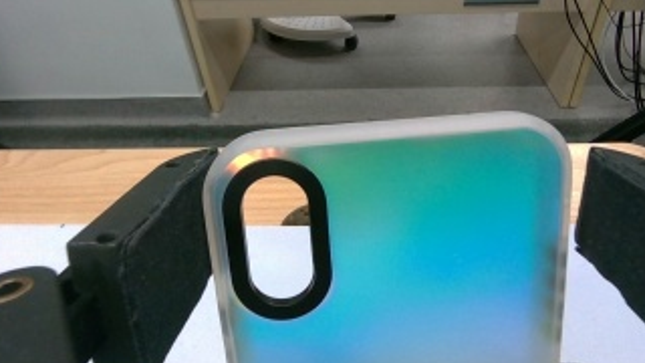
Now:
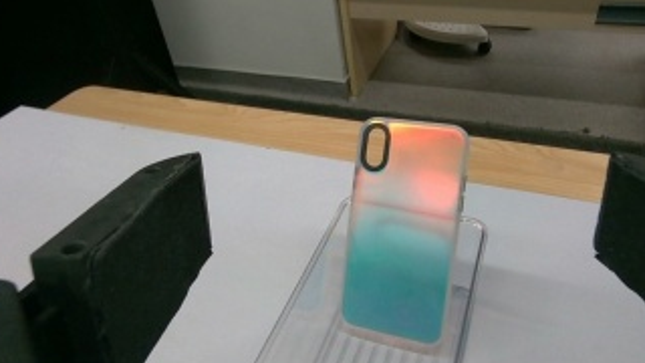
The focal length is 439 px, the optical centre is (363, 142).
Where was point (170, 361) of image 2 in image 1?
out of view
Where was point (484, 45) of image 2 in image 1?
[351, 40]
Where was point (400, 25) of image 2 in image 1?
[256, 26]
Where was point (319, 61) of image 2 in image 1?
[165, 75]
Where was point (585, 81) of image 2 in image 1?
[455, 67]
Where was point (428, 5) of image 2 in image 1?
out of view
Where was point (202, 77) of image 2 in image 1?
[6, 112]
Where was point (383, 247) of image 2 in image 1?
out of view
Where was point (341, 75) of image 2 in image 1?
[196, 89]
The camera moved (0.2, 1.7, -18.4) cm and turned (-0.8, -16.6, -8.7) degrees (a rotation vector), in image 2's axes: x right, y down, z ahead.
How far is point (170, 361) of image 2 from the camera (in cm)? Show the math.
Same point in image 1: out of view, so can't triangulate
Estimated depth: about 30.1 cm
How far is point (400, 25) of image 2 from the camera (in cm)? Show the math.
Same point in image 1: (256, 26)
Lens distortion: small
With the camera's turn undone = (256, 26) rotated by (0.8, 16.6, 8.7) degrees = (403, 17)
Parallax in y = 17 - 25 = -8 px, too small to triangulate
Estimated depth: about 215.7 cm
